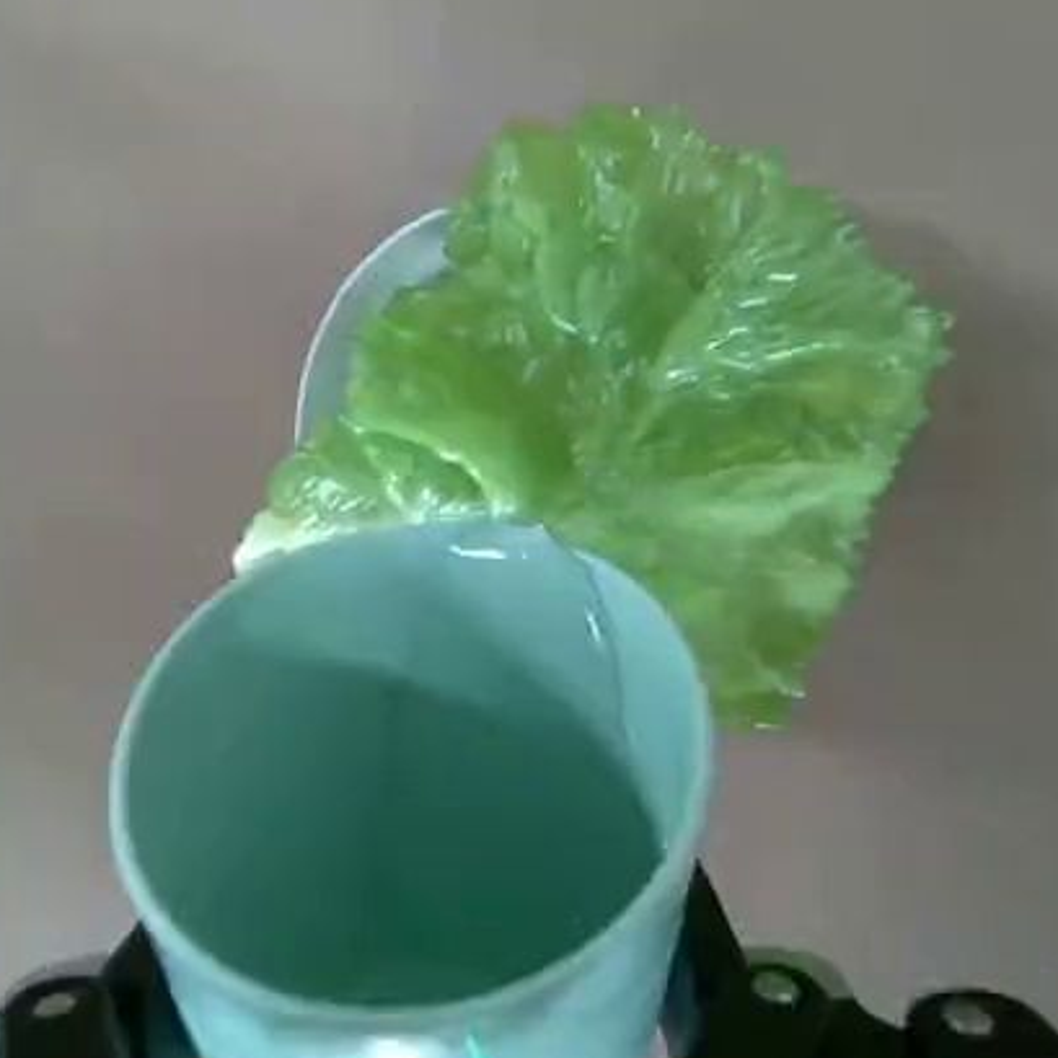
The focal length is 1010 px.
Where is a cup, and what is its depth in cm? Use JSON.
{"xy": [412, 764], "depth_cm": 15.6}
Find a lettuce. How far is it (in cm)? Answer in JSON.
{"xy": [666, 363], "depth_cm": 19.2}
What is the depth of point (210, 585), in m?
0.343
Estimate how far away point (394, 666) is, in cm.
14.6
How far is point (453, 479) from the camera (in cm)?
21.8
